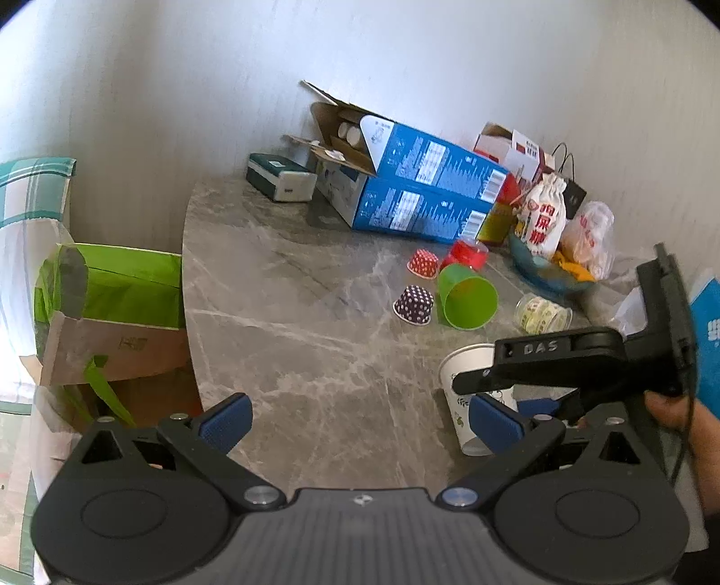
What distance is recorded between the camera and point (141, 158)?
52.4cm

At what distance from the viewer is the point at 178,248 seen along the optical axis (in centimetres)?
68.9

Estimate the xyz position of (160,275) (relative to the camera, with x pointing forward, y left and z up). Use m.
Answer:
(0.387, 0.264, 0.058)

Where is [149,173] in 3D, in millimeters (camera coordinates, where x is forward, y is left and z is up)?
(552, 441, 305)

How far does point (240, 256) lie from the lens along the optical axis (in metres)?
0.40

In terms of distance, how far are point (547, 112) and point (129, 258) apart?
1.25 metres

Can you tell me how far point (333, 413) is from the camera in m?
0.26

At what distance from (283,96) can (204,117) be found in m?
0.17

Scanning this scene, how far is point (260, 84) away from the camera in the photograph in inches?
21.34

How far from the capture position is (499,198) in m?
0.71

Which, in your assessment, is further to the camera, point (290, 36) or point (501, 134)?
point (501, 134)

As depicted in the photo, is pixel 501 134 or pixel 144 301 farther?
pixel 501 134

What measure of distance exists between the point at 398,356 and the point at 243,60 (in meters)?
0.64

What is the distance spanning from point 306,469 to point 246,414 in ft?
0.35

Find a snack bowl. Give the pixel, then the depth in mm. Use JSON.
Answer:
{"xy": [549, 270], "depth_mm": 613}

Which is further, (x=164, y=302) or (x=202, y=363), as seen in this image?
(x=164, y=302)

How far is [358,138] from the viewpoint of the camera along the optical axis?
55.2cm

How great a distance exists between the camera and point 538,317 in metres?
0.43
